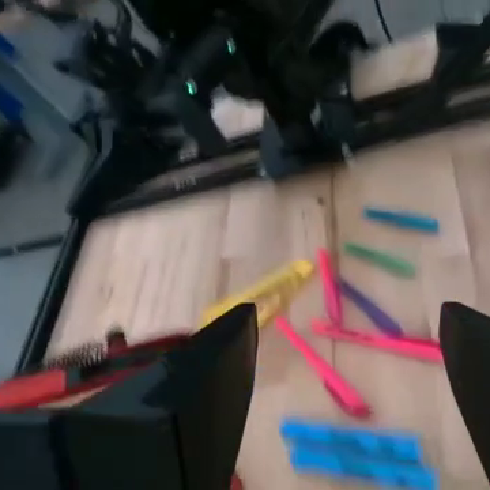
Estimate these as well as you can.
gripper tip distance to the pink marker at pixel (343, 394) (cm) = 29.4
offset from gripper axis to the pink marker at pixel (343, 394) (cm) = right 1.6; down 19.4
